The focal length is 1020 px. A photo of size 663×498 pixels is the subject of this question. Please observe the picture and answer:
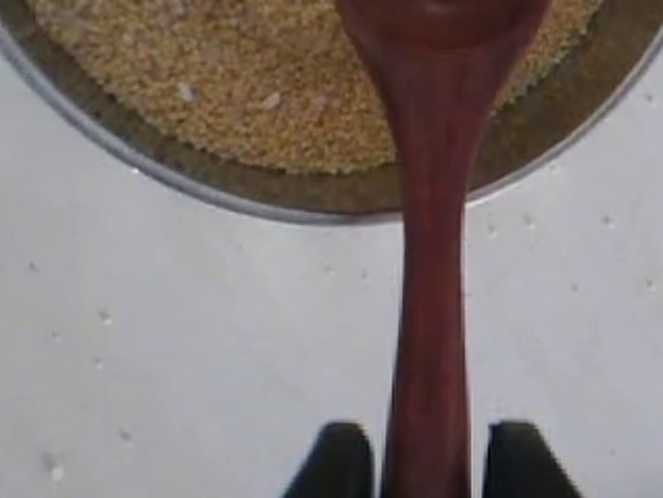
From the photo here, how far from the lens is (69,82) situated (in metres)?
0.182

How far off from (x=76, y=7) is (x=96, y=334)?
0.089m

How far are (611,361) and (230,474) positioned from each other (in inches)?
4.05

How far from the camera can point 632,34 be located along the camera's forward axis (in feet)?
0.627

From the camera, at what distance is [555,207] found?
25.8 cm

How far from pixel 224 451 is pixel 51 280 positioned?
0.193 feet

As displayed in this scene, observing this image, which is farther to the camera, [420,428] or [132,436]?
[132,436]

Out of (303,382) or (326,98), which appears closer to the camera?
(326,98)

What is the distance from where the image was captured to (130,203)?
9.69 inches

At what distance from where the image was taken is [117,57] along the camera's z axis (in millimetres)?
193

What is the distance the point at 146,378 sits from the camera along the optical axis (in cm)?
25.4

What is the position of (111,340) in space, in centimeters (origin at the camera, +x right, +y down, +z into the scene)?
(-5.2, 2.2, 25.2)

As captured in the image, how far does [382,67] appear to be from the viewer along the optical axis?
0.140 metres

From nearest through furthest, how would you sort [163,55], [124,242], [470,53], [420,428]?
[420,428]
[470,53]
[163,55]
[124,242]

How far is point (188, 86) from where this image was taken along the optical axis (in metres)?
0.197

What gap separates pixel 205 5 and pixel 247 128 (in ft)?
0.079

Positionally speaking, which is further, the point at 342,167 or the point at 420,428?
the point at 342,167

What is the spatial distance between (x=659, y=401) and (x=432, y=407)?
0.190 meters

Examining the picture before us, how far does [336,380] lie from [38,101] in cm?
9.7

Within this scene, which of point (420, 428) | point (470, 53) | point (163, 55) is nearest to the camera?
point (420, 428)

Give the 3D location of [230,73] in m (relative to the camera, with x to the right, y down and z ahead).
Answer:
(-0.019, -0.034, 0.200)

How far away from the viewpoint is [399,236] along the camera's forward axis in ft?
0.841

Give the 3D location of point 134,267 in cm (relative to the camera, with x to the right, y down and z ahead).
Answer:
(-4.6, 0.4, 24.9)
